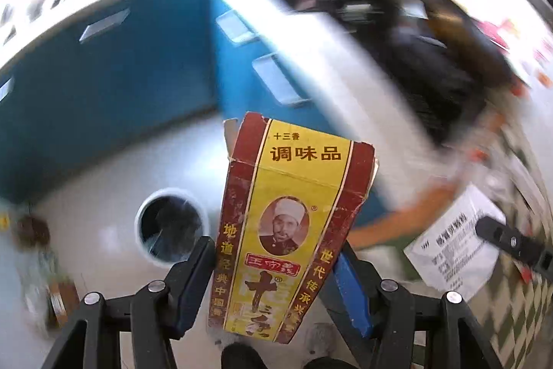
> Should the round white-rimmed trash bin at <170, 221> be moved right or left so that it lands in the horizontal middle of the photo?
Right.
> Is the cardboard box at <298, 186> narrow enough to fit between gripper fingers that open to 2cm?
Nope.
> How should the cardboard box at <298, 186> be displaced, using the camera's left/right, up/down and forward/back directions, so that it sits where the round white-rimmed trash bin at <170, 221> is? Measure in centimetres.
Left: 38.2cm, down: 15.8cm, forward: 71.2cm.
